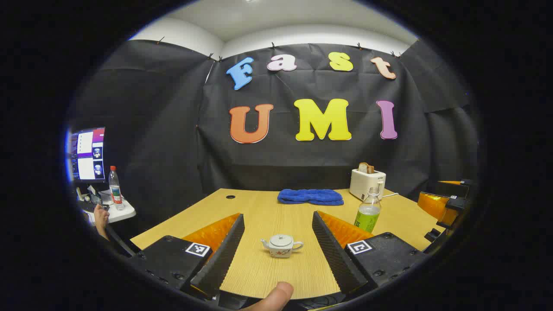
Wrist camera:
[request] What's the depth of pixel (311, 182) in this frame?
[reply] 78.2 cm
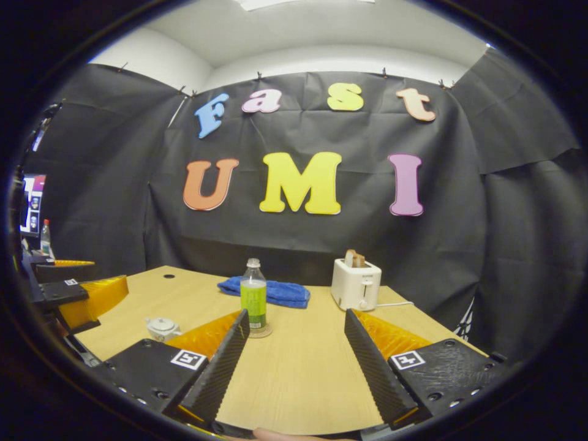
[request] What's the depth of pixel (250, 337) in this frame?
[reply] 37.7 cm
